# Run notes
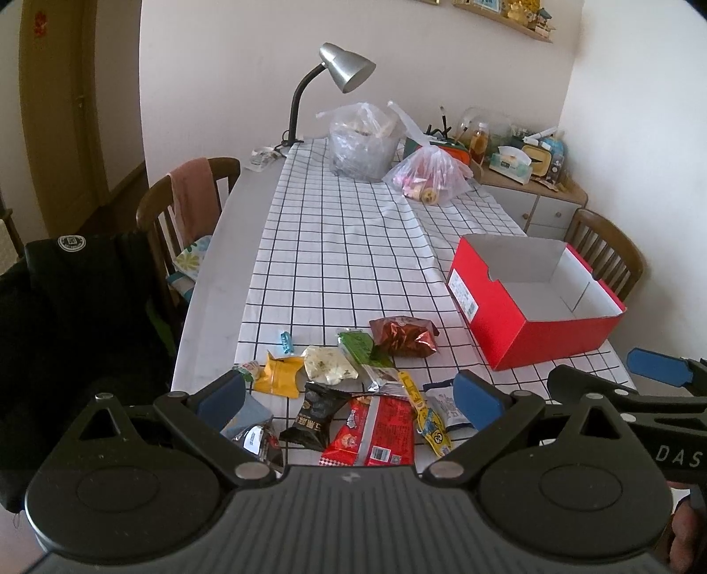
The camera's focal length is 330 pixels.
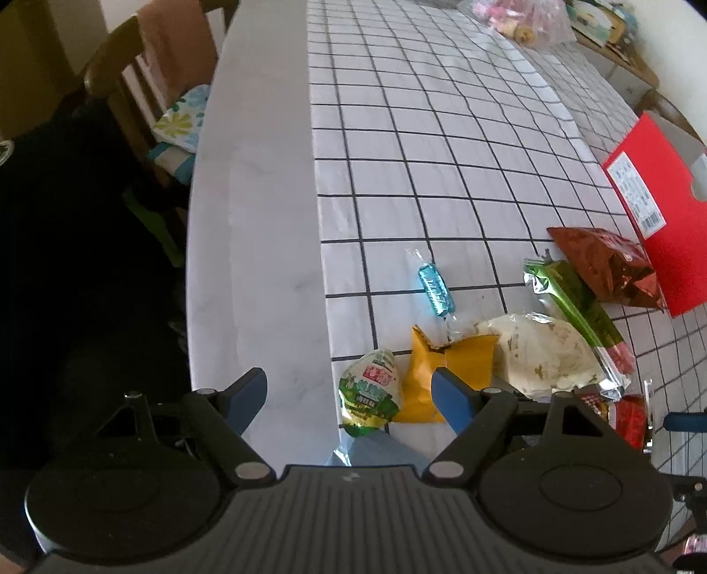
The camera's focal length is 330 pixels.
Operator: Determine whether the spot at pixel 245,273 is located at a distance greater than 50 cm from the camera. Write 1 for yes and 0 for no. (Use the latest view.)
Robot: 0
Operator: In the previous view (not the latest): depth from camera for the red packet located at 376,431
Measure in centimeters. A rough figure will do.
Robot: 33 cm
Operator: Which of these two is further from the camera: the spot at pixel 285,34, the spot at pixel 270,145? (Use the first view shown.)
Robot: The spot at pixel 270,145
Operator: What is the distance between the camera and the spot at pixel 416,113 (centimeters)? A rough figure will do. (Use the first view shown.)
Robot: 116 cm
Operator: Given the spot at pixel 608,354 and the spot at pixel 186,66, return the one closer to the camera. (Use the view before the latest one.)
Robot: The spot at pixel 608,354
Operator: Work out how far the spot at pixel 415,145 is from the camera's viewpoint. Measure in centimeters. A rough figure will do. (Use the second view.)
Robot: 26 cm
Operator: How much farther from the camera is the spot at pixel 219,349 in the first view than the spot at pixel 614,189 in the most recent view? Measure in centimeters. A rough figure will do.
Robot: 14 cm
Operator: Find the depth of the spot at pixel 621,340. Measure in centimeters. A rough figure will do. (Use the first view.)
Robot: 95 cm
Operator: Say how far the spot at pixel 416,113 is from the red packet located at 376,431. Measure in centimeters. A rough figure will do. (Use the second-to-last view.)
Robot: 122 cm
